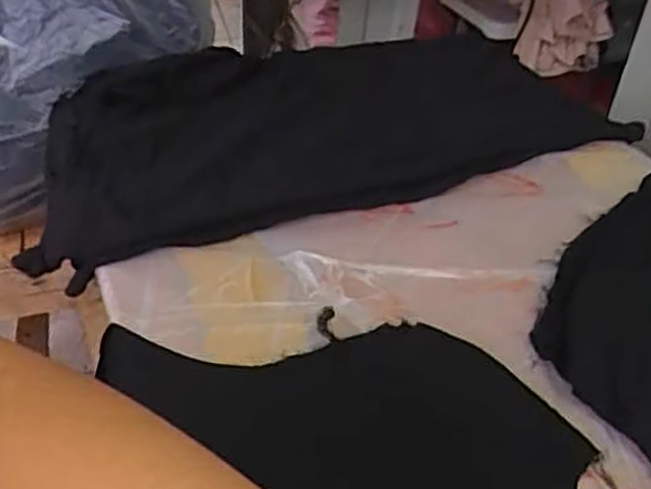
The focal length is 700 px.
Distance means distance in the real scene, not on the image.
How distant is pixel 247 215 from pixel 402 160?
13.9 centimetres

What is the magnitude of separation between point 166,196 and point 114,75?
0.218m

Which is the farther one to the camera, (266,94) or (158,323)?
(266,94)

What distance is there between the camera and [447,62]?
737mm

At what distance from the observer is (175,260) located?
0.496 meters

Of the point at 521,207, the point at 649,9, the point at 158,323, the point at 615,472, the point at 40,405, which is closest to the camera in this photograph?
the point at 40,405

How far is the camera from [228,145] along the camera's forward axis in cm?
59.5

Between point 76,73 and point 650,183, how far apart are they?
1.794 ft

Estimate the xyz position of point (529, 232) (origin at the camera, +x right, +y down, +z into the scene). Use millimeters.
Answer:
(157, -9, 537)

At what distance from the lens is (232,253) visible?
499 mm

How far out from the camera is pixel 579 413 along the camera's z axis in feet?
1.360

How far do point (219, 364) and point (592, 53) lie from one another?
1153 mm

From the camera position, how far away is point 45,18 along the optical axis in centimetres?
67.5

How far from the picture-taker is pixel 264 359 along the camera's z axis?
1.407ft

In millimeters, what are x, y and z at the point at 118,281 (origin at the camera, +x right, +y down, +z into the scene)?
(-142, 25, 474)

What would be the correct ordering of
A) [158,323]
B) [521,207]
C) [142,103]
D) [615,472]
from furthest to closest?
[142,103] → [521,207] → [158,323] → [615,472]

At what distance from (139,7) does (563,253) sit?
460mm

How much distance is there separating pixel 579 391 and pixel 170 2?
0.516 m

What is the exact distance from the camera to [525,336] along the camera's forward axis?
46.7 centimetres

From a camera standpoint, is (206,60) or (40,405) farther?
(206,60)

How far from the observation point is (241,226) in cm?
52.1

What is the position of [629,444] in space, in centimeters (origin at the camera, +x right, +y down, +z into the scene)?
(17.5, 11.5, 40.4)

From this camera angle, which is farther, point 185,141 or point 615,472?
point 185,141
